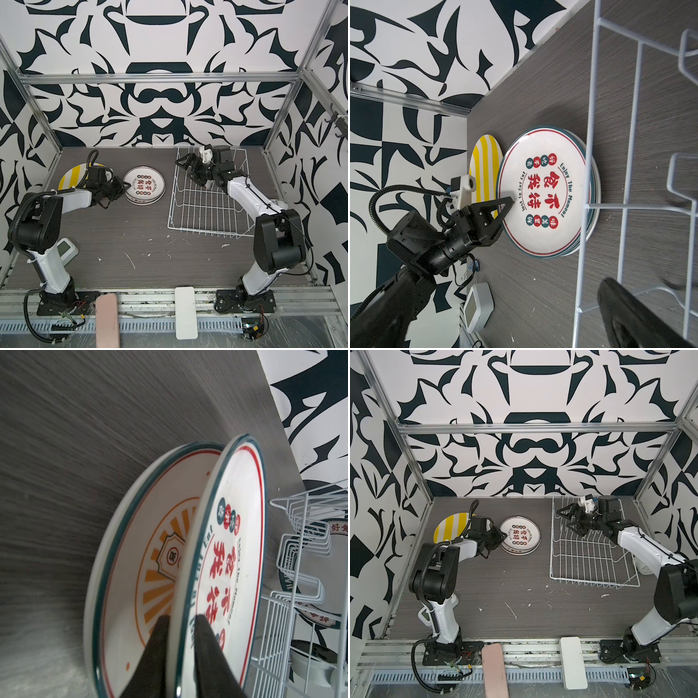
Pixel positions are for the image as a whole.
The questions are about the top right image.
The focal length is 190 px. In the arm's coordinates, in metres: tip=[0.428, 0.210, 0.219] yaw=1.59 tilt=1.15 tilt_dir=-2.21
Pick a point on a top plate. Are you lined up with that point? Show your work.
Top plate: at (542, 193)
Spot straight below the gripper: (691, 246)
Gap right in the image ≈ -0.184 m
Gap up in the image ≈ 0.055 m
Image right, in the arm's axes = (cos(yaw), sin(yaw)) = (cos(1.59), sin(1.59)) = (-0.019, 1.000)
Image up, in the arm's axes = (-sin(yaw), cos(yaw)) = (-1.000, -0.019)
Move = gap right × image right + gap up × image up = -0.184 × (-0.019, 1.000) + 0.055 × (-1.000, -0.019) = (-0.052, -0.185) m
Target = tip + move = (0.428, 0.210) + (-0.052, -0.185) = (0.376, 0.025) m
Length of the move = √((-0.052)² + (-0.185)²) = 0.192 m
Lined up (within 0.02 m)? 0.192 ≥ 0.02, so no
